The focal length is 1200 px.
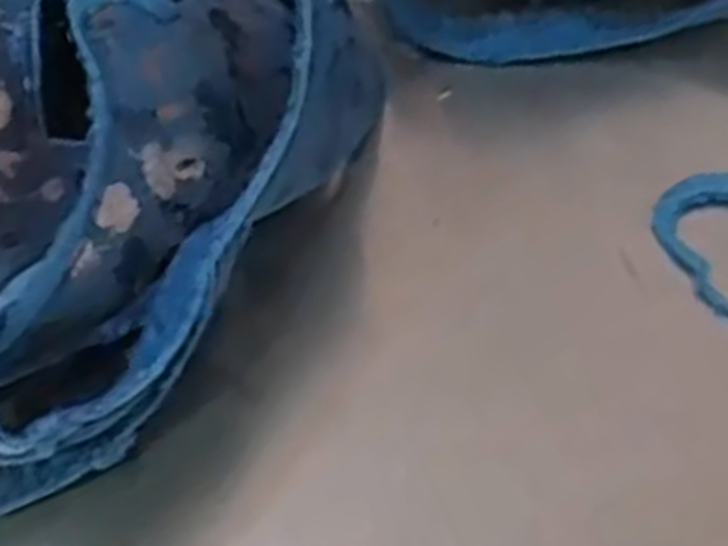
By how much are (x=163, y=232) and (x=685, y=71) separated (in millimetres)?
224

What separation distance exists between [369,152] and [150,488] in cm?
16.4

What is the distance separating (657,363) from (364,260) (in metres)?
0.10

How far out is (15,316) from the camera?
1.102ft

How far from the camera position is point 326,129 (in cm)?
39.2

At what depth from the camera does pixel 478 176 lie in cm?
43.4

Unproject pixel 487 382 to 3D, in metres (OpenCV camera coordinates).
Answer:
(0.036, 0.031, 0.353)

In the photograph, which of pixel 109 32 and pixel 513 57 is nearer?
pixel 109 32

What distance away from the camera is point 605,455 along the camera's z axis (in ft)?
1.09

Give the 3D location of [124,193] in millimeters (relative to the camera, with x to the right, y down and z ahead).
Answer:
(-70, -24, 353)

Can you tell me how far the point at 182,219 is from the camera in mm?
363

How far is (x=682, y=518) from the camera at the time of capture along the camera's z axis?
321mm

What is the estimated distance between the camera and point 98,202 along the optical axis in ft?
1.14

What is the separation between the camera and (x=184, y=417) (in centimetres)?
35.7

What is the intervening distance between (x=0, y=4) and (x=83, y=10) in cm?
6.8

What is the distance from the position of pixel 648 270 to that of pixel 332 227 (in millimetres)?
111

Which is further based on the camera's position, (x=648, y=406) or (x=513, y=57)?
(x=513, y=57)

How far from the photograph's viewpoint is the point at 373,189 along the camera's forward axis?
43.8 centimetres

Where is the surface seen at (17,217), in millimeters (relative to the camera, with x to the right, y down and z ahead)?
(-110, -18, 384)

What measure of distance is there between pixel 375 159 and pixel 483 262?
0.08m
